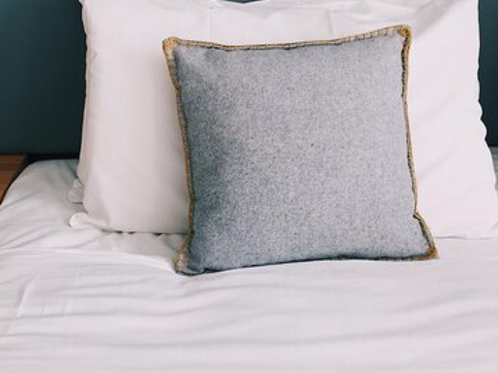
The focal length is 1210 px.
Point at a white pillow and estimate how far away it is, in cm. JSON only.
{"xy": [151, 121], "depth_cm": 209.1}
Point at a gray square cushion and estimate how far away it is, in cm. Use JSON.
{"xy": [297, 151], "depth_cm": 192.1}
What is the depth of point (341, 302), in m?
1.85
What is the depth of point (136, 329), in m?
1.80
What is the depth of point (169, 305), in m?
1.86
